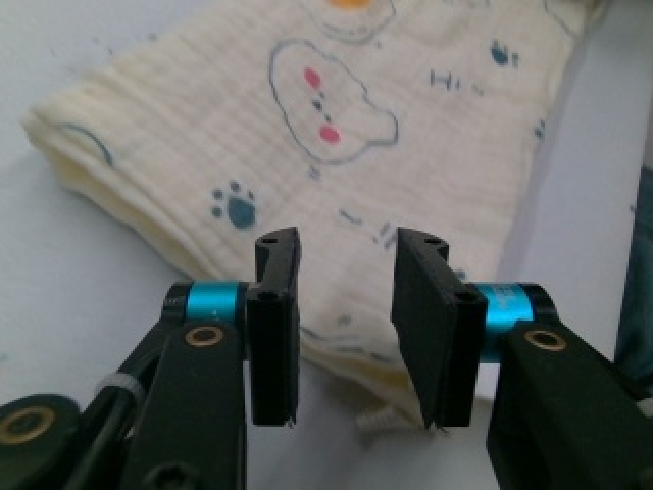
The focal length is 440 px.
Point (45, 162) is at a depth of 0.136 m.
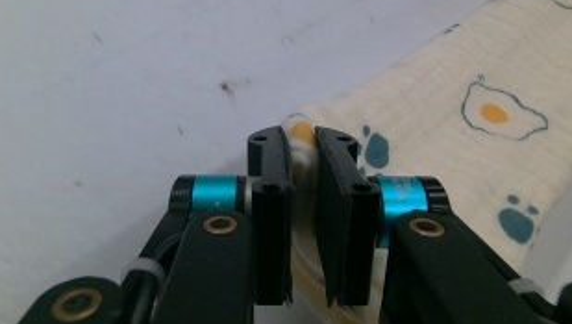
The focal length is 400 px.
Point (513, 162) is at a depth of 0.148 m.
